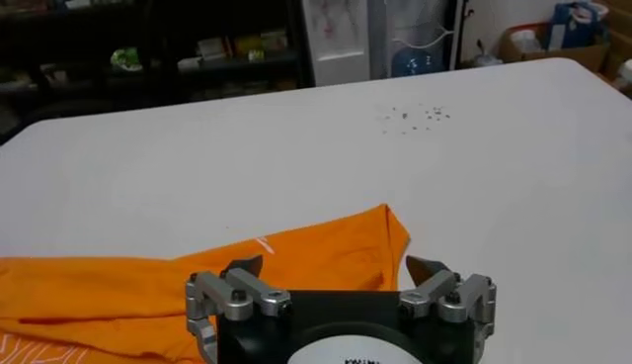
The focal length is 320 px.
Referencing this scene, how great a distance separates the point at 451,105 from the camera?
0.560 meters

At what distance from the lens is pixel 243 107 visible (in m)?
0.673

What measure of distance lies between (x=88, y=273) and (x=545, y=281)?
50.9 centimetres

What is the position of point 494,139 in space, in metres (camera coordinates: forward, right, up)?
(0.474, 0.257, 0.064)

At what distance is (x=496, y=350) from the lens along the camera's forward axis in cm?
27.2

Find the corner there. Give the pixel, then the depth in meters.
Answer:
(365, 247), 0.363 meters

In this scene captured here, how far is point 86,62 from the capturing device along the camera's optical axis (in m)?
1.567

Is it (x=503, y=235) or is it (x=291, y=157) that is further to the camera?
(x=291, y=157)

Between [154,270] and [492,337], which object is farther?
[154,270]

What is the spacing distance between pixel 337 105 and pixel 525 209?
0.366 meters

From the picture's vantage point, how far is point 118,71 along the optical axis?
181.5cm

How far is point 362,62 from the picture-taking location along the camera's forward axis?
66.37 inches

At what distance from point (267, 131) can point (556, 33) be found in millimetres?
1975

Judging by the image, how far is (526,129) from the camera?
0.481 meters

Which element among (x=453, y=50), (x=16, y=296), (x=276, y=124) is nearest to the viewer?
(x=16, y=296)

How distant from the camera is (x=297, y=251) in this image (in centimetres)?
37.6

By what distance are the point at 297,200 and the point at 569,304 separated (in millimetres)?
311

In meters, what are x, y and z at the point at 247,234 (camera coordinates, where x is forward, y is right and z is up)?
(0.411, -0.092, -0.065)
